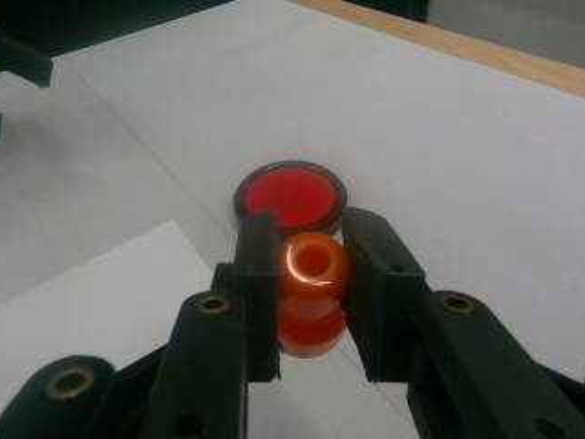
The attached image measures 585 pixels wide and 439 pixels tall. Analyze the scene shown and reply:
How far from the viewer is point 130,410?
6.0 cm

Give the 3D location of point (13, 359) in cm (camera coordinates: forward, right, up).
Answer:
(18.7, -13.7, -6.9)

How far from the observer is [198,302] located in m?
0.07

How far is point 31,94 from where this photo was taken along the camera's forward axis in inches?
15.27

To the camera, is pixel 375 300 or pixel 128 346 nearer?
pixel 375 300

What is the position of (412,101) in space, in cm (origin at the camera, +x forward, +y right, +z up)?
(33.9, 10.0, 9.9)

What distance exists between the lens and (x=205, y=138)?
317 mm

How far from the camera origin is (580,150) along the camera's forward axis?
0.28m

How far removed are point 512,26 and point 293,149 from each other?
1557 millimetres

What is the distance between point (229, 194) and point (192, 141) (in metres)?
0.07

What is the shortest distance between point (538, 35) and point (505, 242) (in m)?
1.57

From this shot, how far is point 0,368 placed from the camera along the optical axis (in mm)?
184

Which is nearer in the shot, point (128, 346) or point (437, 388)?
point (437, 388)

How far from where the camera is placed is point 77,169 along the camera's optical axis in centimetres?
29.5

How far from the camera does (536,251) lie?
0.22 m

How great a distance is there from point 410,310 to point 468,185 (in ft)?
0.69

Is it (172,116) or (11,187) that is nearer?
(11,187)
